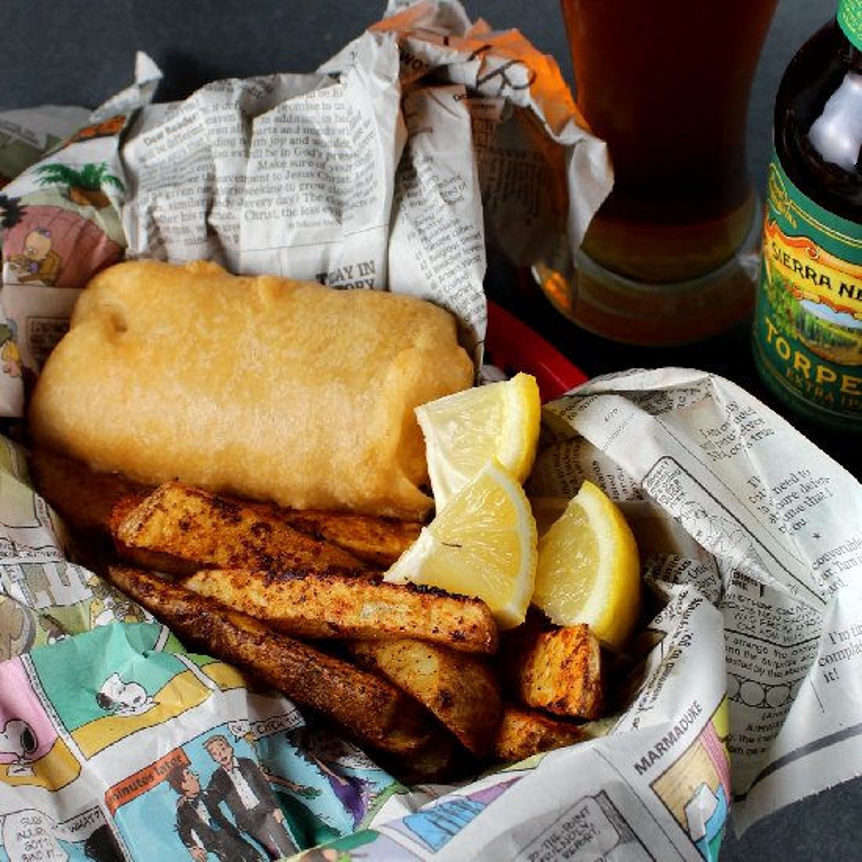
distance from camera to the potato wedge near [287, 663]? Answer: about 0.547 metres
Please report the distance between the lens and the lemon wedge near [590, 569]. Answer: about 0.559 metres
How much distance separates the camera from the lemon slice near [478, 546]? Answer: about 0.559 metres
In this photo, does point [514, 635] lie less than 0.34 metres from the point the shot was taken from? Answer: no
Can you tell how far the battered fish fillet near [251, 386] is from the camera? Answer: about 0.607 metres
Checking: how far is point [416, 362] from my camera right now? Answer: about 0.596 metres
Let me check the distance from the lemon slice near [478, 546] to the potato wedge near [287, 663]. Answer: about 0.059 metres
The lemon wedge near [590, 569] to the battered fish fillet near [251, 386], how far? Answer: about 0.116 metres
